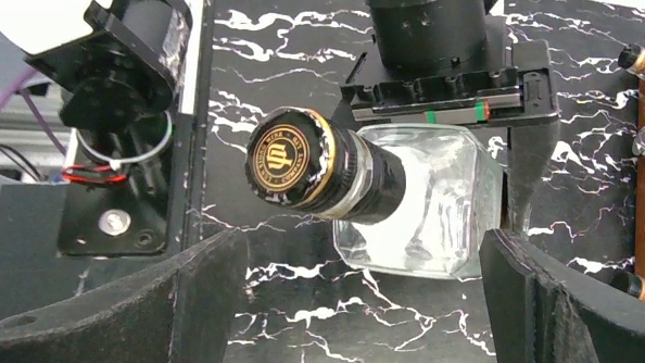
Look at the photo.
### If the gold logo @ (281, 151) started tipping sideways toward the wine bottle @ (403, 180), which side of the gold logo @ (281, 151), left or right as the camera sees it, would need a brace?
right

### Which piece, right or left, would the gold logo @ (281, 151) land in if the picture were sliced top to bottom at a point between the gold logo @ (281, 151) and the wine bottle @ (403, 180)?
left

